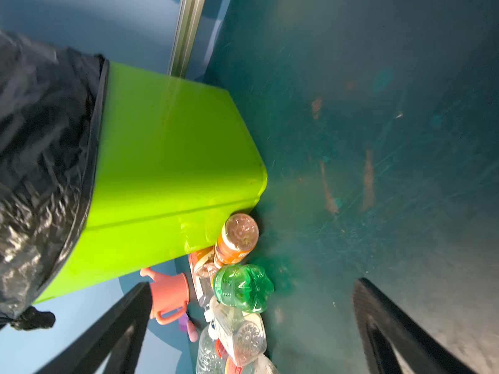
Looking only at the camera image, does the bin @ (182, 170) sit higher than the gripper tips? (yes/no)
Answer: Yes.
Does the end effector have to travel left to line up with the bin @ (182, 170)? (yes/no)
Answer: yes
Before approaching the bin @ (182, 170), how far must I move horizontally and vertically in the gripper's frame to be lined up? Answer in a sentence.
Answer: It's 7.2 centimetres to the left and 2.5 centimetres down in the gripper's frame.
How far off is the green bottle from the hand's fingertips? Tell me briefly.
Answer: Distance is 23.4 centimetres.
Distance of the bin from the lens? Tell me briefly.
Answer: About 25.2 centimetres from the camera.
